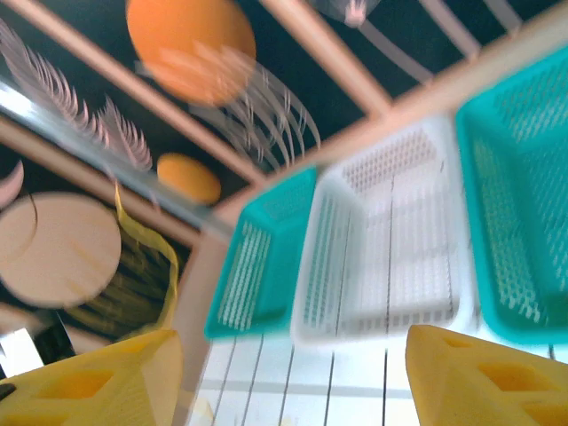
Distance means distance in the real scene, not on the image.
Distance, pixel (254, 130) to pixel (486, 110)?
Estimated: 43.0 cm.
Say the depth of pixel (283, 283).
76.1 cm.
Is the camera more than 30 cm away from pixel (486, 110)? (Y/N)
Y.
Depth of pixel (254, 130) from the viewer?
It's about 73.7 cm away.
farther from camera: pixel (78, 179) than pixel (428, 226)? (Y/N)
Y.
